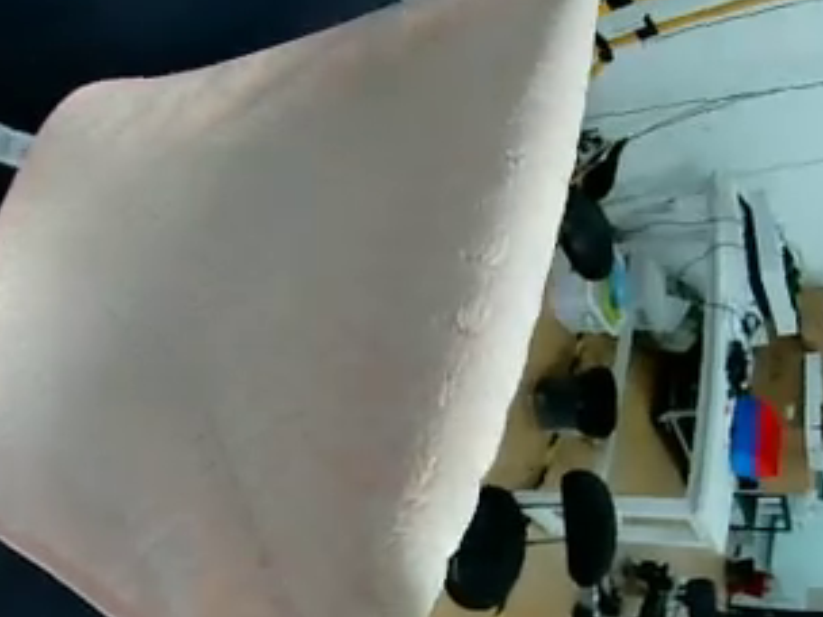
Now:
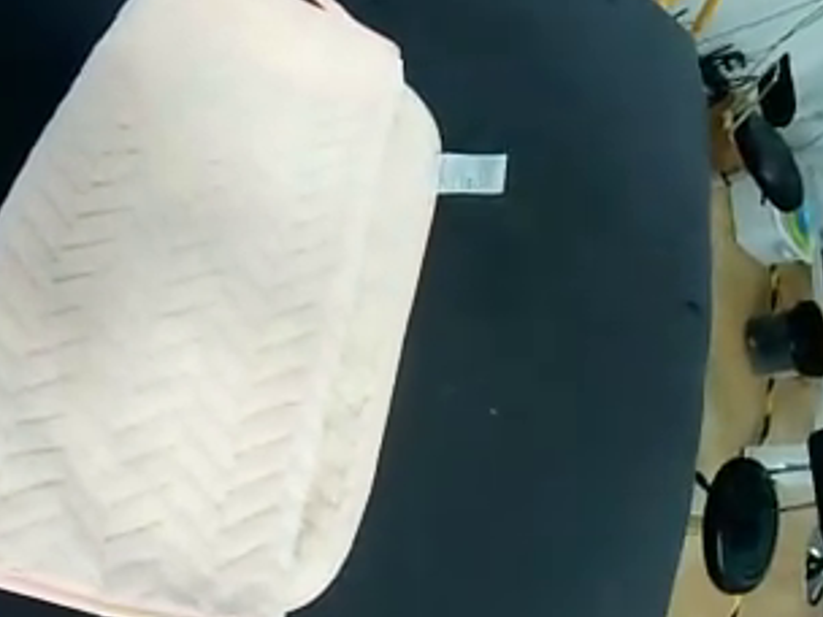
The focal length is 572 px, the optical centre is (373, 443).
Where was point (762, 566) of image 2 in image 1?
[503, 590]
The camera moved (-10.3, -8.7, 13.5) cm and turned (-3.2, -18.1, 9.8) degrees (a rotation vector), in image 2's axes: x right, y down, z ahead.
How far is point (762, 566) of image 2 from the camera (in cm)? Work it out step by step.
In image 1: (503, 590)
Lens distortion: too large to triangulate
Depth by eye: about 102.3 cm
